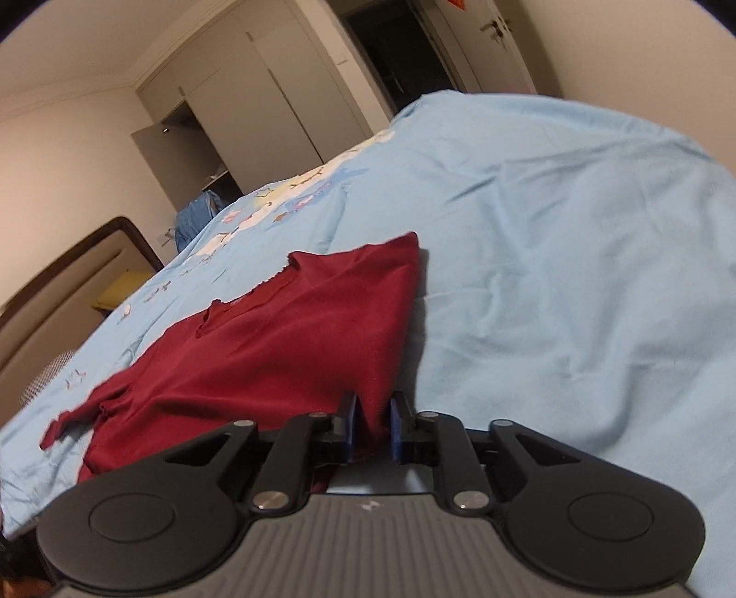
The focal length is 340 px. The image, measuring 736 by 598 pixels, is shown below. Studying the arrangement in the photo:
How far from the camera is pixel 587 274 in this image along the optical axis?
14.3cm

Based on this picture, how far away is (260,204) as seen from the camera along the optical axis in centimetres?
145.1

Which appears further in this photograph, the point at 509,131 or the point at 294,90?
the point at 294,90

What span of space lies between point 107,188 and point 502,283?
9.828 feet

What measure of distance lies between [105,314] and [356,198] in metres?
1.894

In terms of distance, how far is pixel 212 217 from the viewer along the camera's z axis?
249.0 centimetres

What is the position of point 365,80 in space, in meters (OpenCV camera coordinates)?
(-0.035, -1.912, 2.245)

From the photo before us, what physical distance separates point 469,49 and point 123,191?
9.729 feet

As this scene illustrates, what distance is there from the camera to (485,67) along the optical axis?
1886 mm

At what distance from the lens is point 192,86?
227.3 centimetres

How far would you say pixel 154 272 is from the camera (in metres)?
1.912

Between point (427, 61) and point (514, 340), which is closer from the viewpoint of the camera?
point (514, 340)

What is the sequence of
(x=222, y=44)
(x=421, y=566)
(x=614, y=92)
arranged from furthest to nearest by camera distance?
(x=222, y=44), (x=614, y=92), (x=421, y=566)

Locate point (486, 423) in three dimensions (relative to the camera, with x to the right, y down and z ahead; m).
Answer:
(0.045, 0.039, 0.121)

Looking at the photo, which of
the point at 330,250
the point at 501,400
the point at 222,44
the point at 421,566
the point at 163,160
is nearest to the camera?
the point at 421,566

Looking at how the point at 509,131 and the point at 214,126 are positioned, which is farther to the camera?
the point at 214,126

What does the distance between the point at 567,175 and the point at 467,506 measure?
0.267 m

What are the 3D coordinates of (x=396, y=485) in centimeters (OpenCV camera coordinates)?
(1.1, 6.4, 12.0)

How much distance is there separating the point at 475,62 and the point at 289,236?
2.547m

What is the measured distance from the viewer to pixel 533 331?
0.142 m

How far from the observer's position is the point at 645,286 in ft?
0.380

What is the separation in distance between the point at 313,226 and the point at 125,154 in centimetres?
295.4

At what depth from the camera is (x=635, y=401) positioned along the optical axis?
9.1 cm
